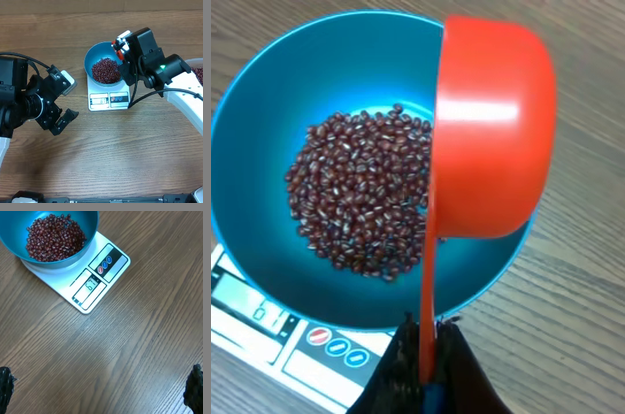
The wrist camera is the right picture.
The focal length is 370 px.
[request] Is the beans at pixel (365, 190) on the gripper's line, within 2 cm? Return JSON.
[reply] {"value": false}
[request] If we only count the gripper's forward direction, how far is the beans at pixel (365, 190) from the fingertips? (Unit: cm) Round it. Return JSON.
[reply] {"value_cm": 14}
